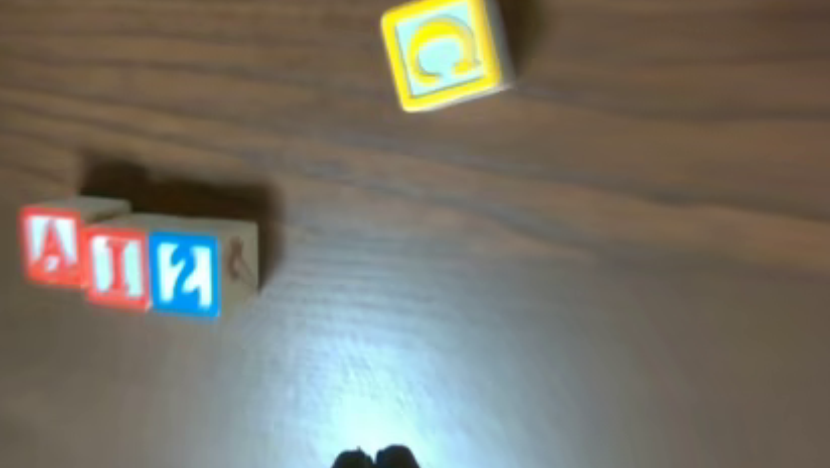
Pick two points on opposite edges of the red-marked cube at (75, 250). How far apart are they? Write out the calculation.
True span ≈ 3.5 cm
Edges: (75, 198), (75, 287)
Span in pixels = 287 − 198 = 89 px
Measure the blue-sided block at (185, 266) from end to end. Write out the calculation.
True span ≈ 3.1 cm
Edges: (185, 232), (185, 315)
Span in pixels = 315 − 232 = 83 px
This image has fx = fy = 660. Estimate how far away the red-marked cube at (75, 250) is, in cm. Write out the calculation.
Depth = focal length × true span / span in pixels = 660 × 3.5 / 89 = 26.0 cm
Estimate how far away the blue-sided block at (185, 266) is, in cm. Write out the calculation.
Depth = focal length × true span / span in pixels = 660 × 3.1 / 83 = 24.7 cm
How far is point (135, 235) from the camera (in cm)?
23.9
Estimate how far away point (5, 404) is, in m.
0.33
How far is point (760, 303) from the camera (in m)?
0.20
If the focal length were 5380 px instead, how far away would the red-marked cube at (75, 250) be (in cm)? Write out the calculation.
Depth = focal length × true span / span in pixels = 5380 × 3.5 / 89 = 211.6 cm
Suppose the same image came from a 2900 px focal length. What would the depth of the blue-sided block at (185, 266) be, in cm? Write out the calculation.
Depth = focal length × true span / span in pixels = 2900 × 3.1 / 83 = 108.3 cm
